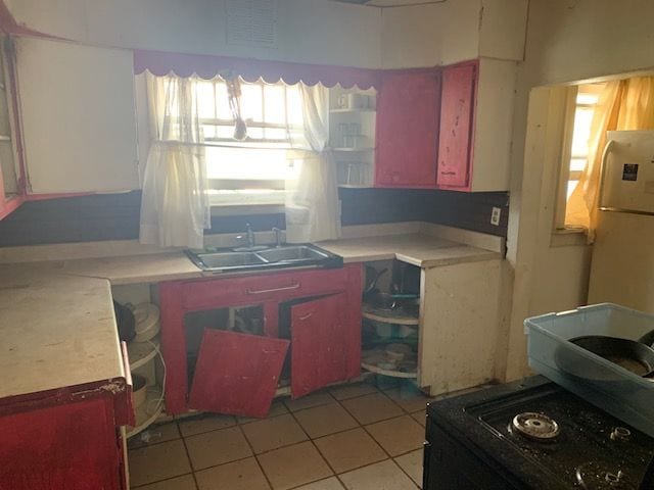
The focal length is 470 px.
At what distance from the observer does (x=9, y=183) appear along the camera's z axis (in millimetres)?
1928

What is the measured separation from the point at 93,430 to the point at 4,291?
1.09m

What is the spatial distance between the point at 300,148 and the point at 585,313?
1987 millimetres

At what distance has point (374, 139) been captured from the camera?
9.66 feet

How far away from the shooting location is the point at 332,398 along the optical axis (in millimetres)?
2750

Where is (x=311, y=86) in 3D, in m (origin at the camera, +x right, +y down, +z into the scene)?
(-0.09, -0.91, 2.71)

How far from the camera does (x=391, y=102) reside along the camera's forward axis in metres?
2.88

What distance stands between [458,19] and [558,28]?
1.67 feet

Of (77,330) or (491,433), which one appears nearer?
(491,433)

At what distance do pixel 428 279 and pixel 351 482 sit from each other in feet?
3.63

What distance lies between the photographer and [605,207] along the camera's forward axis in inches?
114

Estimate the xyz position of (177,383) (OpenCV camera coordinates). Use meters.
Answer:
(-0.76, 0.70, 2.39)

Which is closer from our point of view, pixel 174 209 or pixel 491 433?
pixel 491 433

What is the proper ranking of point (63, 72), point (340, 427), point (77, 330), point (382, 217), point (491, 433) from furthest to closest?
point (382, 217), point (340, 427), point (63, 72), point (77, 330), point (491, 433)

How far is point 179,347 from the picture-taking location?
2.36m

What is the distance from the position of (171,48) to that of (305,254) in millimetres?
1358

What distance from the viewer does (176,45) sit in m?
2.35

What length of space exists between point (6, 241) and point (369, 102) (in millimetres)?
2178

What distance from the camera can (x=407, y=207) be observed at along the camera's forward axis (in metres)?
3.45

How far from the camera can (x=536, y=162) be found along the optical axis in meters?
2.64

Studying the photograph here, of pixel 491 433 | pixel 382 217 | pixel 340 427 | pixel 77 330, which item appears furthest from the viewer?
pixel 382 217

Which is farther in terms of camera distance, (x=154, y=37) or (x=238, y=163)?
(x=238, y=163)

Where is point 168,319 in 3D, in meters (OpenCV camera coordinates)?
(-0.78, 0.36, 2.31)
